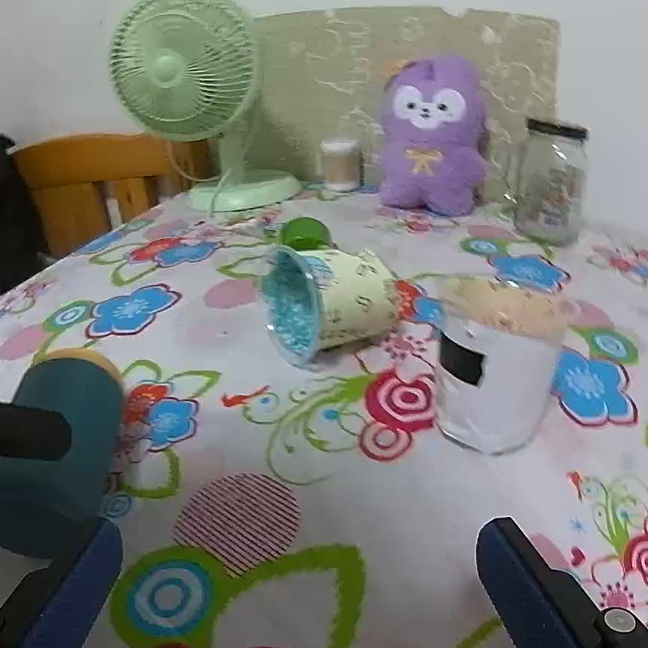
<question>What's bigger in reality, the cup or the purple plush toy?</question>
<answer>The purple plush toy.</answer>
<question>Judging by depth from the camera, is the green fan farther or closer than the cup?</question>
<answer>Farther.</answer>
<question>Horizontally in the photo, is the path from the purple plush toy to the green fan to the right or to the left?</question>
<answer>Left.</answer>
